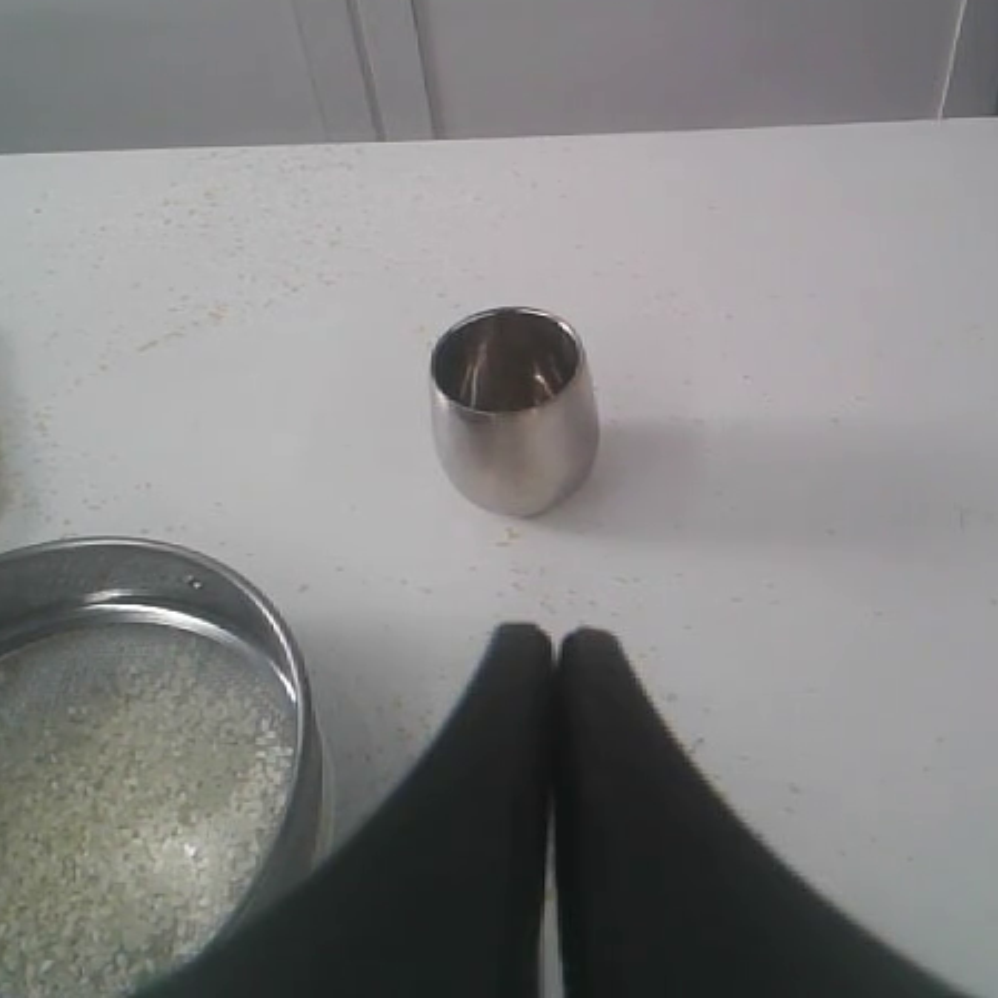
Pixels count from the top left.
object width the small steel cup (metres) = 0.070
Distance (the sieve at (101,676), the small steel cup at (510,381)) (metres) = 0.214
